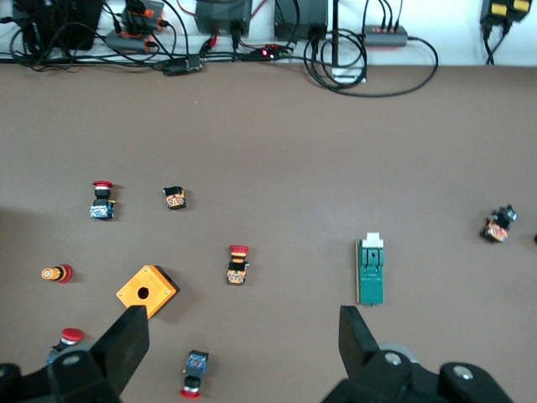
The true length of the load switch, not its pixel size, is 5.4in.
Width-wise, the load switch comes in at 2.0in.
The distance from the camera to the load switch comes out to 24.4in.
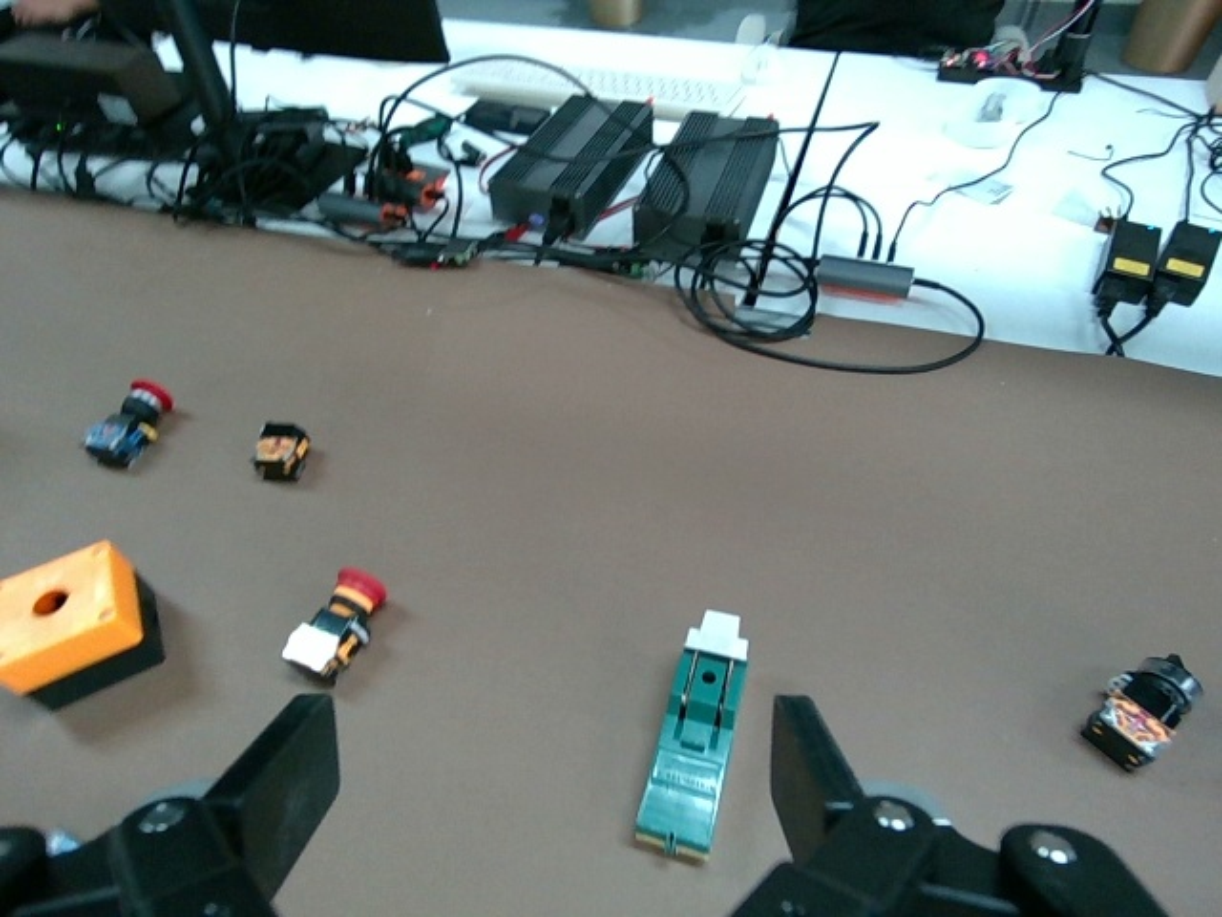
The true length of the switch, not its pixel size, is 5.6in.
Width-wise, the switch comes in at 1.6in.
The distance from the camera to the switch comes out to 17.2in.
